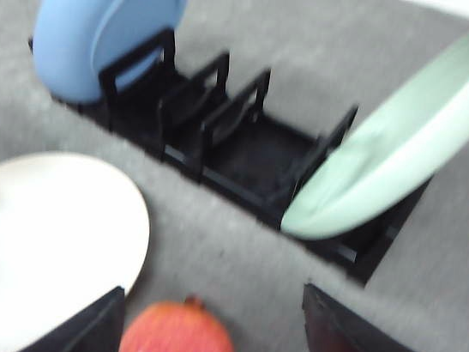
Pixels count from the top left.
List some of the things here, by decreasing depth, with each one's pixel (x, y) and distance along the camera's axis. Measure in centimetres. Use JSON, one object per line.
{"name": "black dish rack", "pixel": [229, 145], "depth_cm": 40.6}
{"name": "blue plate", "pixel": [74, 40], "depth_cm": 32.4}

